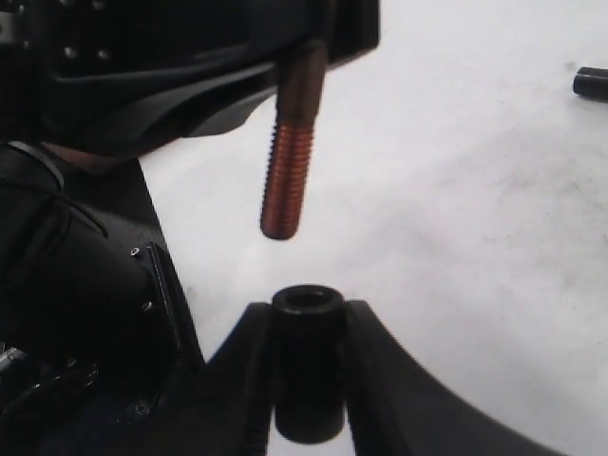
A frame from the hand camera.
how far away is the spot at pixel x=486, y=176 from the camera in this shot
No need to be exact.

311 mm

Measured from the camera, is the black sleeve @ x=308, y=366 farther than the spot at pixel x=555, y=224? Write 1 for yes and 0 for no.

0

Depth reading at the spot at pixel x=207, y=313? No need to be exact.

349 mm

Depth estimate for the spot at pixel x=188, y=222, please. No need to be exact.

435 mm

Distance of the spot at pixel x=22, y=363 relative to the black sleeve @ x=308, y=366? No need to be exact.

359 mm

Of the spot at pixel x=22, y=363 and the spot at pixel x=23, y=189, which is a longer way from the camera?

The spot at pixel x=22, y=363

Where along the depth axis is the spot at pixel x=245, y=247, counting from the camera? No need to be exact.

377 mm

